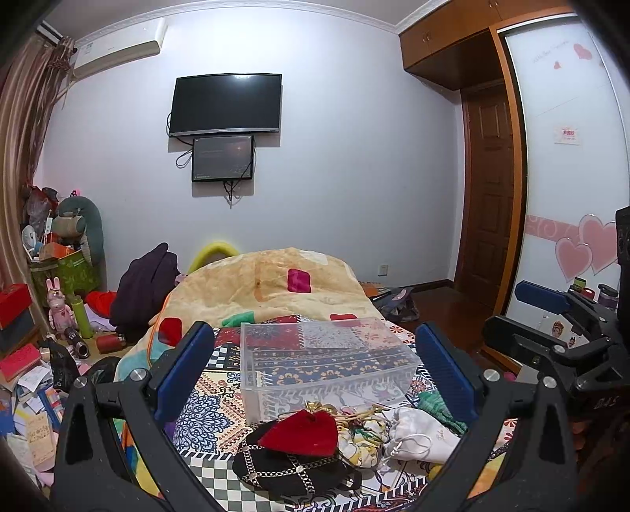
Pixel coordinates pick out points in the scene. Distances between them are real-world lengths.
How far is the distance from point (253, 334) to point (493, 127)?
2345 millimetres

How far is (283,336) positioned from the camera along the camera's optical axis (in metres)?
0.408

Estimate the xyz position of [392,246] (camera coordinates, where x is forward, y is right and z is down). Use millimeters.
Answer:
(1942, 637, -69)

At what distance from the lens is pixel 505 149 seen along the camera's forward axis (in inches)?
55.21

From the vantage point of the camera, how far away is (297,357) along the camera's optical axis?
42.1cm

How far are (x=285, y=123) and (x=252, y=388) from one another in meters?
1.604

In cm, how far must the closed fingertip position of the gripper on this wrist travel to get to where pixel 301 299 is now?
63.4

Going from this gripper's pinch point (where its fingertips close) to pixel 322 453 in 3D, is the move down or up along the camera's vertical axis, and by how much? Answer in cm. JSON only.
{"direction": "down", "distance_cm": 15.1}

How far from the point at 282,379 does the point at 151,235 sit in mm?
1501

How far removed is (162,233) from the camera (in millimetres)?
1391

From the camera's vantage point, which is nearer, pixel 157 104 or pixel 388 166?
pixel 157 104

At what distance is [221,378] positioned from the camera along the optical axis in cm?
33.9

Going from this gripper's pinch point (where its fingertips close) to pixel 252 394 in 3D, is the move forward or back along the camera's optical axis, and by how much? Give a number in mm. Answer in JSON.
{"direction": "forward", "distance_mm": 112}

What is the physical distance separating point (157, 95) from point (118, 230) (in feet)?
3.207

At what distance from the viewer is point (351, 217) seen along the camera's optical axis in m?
1.766

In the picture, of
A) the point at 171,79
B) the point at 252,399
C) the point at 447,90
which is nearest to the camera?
the point at 252,399

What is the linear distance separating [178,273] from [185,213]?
2.259 feet

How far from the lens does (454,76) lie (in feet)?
4.798

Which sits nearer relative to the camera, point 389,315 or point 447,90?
point 389,315

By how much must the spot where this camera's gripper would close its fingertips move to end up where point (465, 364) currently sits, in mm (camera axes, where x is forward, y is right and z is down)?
(-62, 54, 5)

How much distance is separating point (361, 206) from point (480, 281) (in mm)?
1296

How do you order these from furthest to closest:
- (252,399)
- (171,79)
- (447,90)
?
(447,90)
(171,79)
(252,399)

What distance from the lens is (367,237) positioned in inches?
72.70

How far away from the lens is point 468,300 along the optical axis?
192.6 cm

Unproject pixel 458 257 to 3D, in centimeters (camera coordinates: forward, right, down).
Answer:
(211.9, 142.7, 2.7)

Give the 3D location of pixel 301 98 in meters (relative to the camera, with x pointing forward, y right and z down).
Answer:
(1.437, -0.101, -1.088)

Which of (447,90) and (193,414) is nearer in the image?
(193,414)
